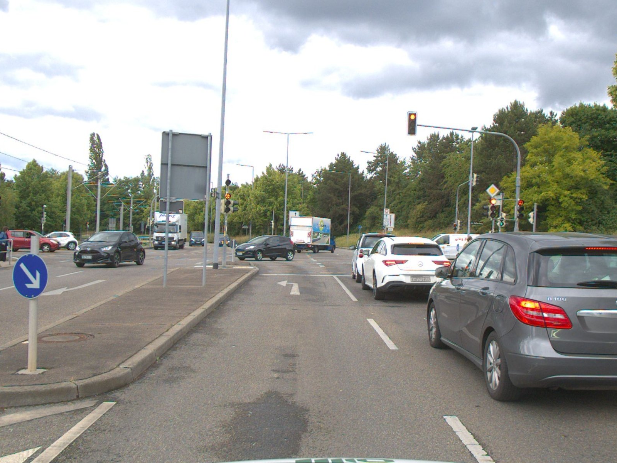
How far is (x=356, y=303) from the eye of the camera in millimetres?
13772

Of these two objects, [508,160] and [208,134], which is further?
[508,160]

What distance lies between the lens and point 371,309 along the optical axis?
12.6 meters

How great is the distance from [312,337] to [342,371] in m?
2.22

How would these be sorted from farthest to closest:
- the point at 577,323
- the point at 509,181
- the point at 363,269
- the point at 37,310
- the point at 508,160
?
the point at 508,160 > the point at 509,181 > the point at 363,269 > the point at 37,310 > the point at 577,323

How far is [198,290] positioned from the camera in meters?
14.7

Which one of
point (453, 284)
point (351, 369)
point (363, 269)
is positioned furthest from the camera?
point (363, 269)

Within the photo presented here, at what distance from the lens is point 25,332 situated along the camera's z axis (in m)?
9.31

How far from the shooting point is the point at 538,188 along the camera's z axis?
215 feet

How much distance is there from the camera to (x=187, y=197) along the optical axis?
1573 cm

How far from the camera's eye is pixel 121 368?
6.28m

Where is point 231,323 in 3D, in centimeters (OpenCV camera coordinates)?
(-130, 147, 1049)

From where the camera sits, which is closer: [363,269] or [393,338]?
[393,338]

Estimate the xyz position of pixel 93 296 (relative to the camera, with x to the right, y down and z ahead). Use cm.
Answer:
(-499, 143, 1449)

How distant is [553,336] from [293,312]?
23.9 feet

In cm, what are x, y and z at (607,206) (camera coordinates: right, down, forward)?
(3168, -251, 6576)

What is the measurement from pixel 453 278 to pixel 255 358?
8.71 feet

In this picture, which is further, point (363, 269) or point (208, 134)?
point (363, 269)

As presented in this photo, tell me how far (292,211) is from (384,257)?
58510mm

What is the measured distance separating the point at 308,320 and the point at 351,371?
4057 millimetres

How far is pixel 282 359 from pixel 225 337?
1.81 meters

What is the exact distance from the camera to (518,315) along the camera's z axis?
5419 millimetres

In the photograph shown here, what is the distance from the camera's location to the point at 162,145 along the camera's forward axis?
1535 centimetres
